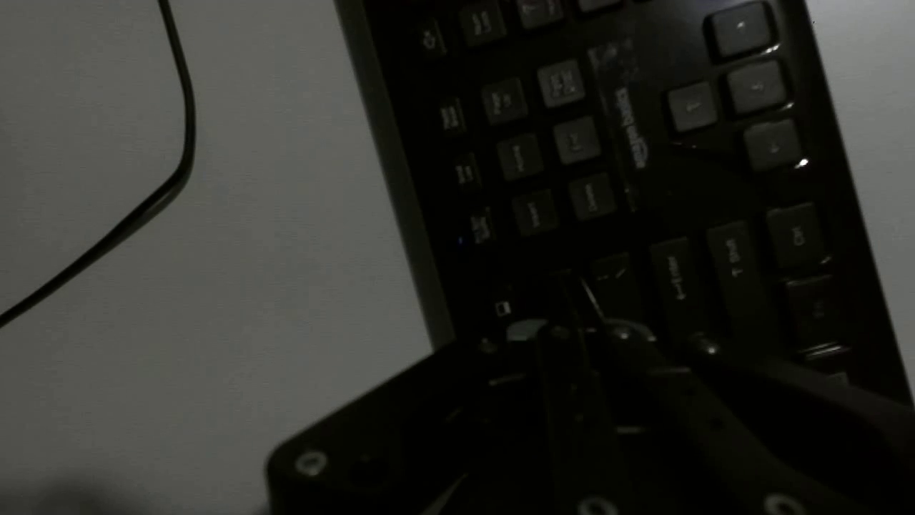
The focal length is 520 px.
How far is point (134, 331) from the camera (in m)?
0.22
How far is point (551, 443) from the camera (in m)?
0.08
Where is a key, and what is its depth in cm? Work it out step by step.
Location: (592, 196)
Edge pixels: (573, 203), (613, 190)
Size in the image = √((613 - 573)² + (203 - 190)²) = 42 px
Real size ≈ 1.4 cm
Depth = focal length × real size / size in the image = 520 × 1.4 / 42 = 17.3 cm
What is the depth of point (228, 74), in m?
0.21
